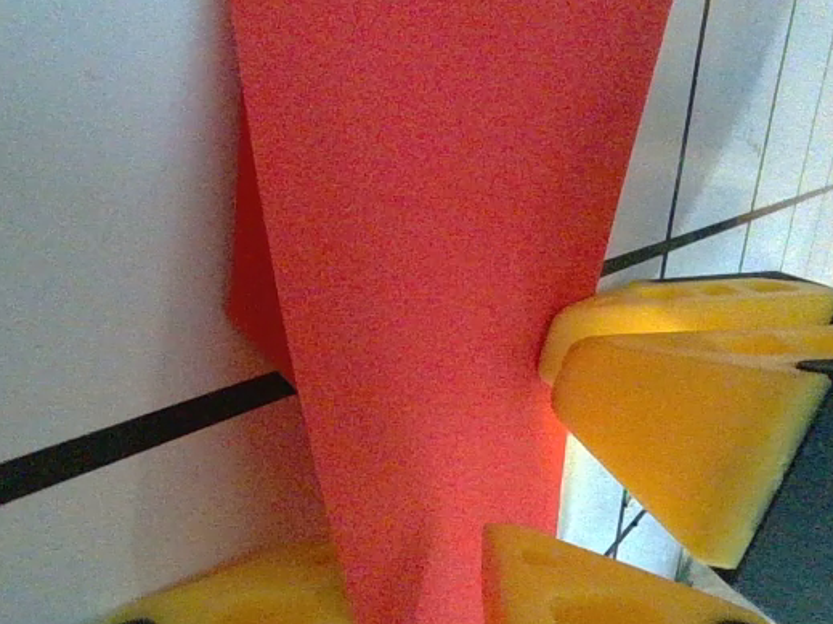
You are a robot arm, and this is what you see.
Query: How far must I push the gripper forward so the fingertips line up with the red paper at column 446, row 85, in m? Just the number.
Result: 0.023
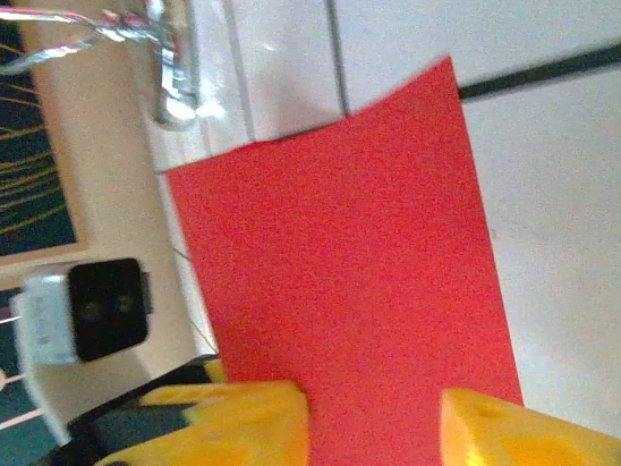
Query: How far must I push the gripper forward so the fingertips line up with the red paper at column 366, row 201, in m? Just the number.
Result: 0.067
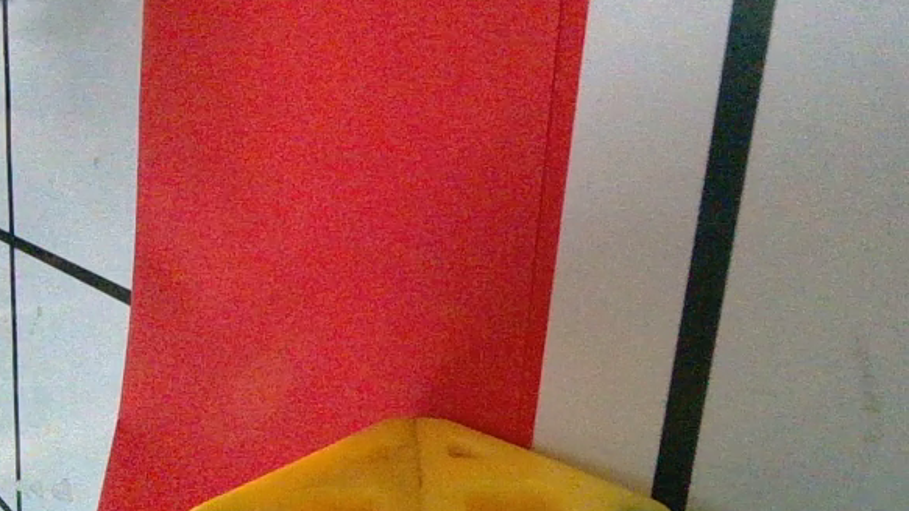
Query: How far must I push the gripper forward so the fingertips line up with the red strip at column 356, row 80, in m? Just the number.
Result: 0.017
